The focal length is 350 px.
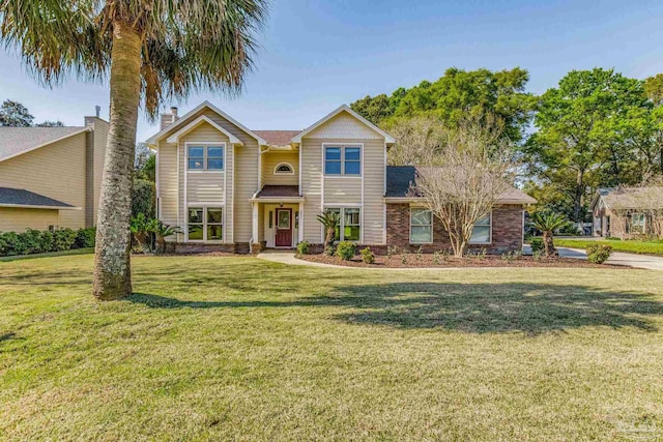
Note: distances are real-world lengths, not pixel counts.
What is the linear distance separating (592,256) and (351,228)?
996 centimetres

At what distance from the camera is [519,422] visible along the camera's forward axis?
9.75 feet

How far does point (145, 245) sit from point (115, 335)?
12895 mm

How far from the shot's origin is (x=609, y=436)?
2.80 metres

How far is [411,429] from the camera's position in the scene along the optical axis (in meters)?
2.86

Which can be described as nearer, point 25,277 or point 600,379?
point 600,379

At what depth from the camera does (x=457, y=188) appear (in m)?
14.1

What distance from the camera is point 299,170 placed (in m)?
17.2

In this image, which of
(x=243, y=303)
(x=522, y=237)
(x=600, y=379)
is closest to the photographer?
(x=600, y=379)

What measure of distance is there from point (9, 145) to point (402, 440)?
2403 centimetres

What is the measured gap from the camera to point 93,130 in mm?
21531

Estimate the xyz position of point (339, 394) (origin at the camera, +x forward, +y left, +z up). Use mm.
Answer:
(3385, -76, -1697)

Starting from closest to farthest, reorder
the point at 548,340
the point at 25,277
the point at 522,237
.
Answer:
the point at 548,340, the point at 25,277, the point at 522,237

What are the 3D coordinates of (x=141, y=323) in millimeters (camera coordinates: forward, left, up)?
(5398, 2956, -1595)

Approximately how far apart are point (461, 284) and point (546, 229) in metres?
7.83

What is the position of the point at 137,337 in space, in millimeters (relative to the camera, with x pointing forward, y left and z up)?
(4816, 2695, -1624)

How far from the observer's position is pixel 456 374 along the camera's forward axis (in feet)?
12.7

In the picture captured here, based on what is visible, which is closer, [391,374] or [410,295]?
[391,374]

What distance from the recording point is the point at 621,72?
36.8m

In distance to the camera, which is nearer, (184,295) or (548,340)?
(548,340)

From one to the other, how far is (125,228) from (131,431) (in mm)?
4459

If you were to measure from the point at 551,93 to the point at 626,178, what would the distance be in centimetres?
1325

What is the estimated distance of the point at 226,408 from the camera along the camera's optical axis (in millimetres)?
3125
